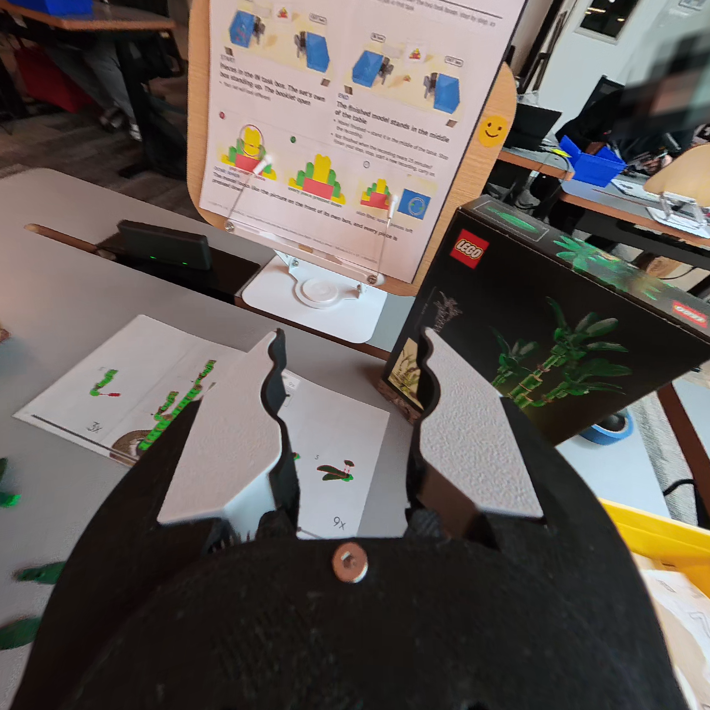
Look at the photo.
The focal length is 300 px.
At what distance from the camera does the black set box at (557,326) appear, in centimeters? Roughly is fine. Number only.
23
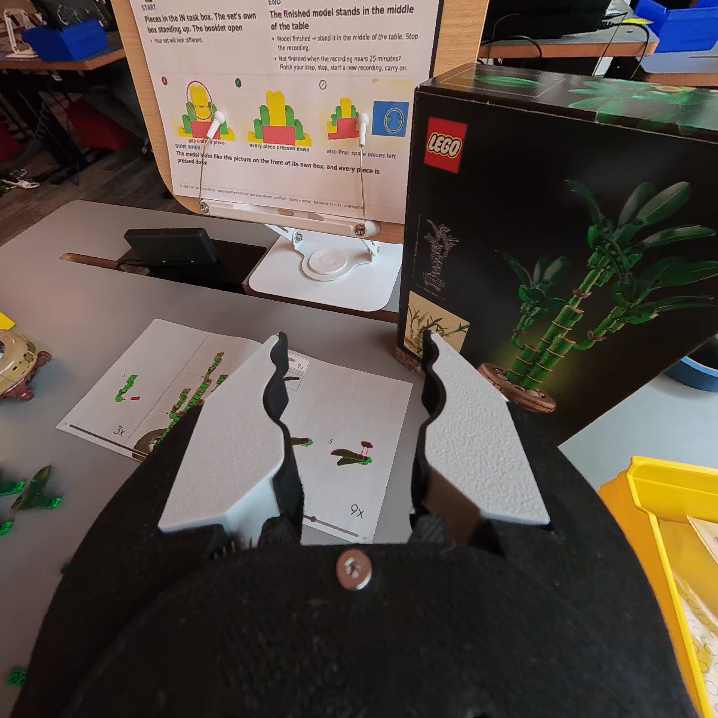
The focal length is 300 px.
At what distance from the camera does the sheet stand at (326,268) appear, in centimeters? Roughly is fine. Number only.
47
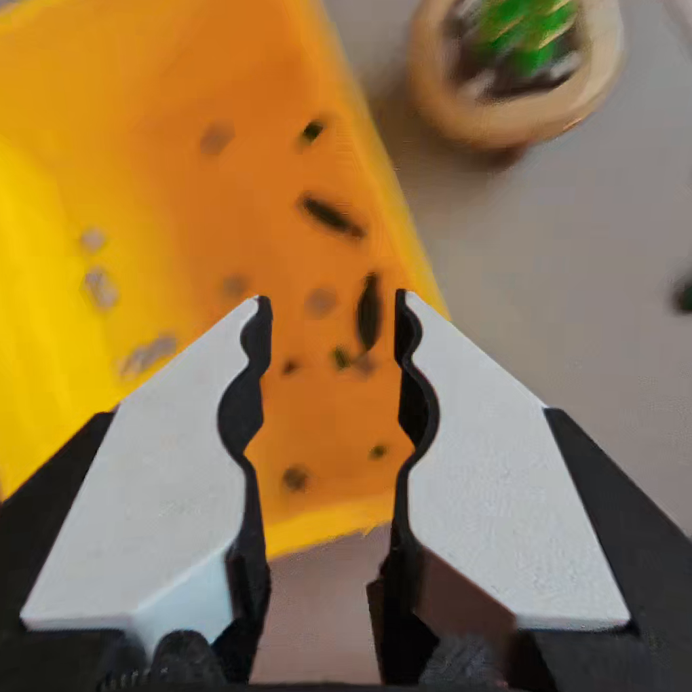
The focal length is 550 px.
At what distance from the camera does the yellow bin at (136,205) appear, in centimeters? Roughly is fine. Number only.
35
